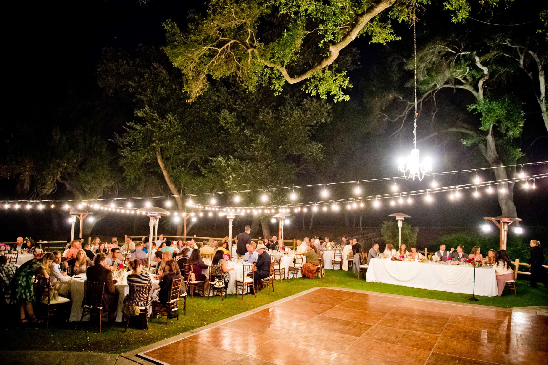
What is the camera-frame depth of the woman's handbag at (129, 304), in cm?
532.0
